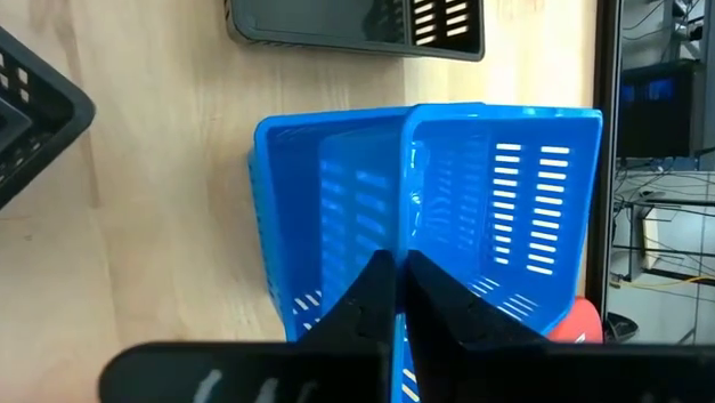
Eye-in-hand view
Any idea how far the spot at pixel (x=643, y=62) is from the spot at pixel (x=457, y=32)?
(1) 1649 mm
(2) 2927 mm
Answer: 2
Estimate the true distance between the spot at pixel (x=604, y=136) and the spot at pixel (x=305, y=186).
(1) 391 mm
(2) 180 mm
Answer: 1
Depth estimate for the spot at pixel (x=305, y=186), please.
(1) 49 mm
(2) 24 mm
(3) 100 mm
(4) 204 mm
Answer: 4
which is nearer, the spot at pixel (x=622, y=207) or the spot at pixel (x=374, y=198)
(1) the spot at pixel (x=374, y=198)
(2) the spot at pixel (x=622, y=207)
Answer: 1
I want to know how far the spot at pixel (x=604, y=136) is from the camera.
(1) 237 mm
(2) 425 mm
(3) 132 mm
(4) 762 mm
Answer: 2
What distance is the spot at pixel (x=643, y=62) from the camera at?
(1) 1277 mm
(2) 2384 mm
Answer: 2
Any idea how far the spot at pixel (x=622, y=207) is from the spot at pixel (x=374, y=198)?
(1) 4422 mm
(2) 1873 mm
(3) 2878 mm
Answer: 3
